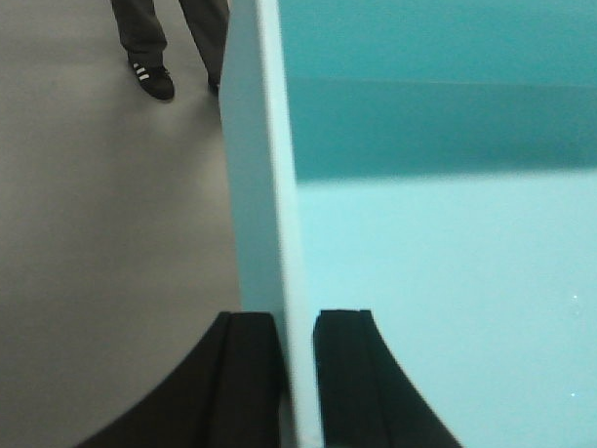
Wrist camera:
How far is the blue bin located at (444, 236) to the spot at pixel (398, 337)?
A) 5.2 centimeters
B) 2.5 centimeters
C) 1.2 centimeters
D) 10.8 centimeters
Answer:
A
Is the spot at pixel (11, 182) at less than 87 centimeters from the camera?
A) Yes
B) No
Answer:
B
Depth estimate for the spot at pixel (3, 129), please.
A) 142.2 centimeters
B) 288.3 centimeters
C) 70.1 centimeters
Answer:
A
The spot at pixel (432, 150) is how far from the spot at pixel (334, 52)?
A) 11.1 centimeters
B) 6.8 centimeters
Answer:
B
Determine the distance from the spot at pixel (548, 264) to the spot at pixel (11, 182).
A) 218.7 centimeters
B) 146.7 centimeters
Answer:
B
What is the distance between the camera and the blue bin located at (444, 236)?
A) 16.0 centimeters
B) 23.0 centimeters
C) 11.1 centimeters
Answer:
B
